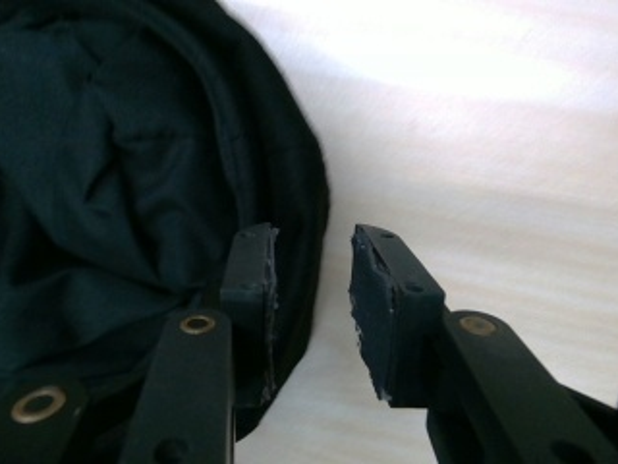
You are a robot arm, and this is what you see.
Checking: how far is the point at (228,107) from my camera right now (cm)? 13.8 cm.
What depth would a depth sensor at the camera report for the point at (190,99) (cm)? 15.1 cm.
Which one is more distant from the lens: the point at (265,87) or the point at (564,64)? The point at (564,64).
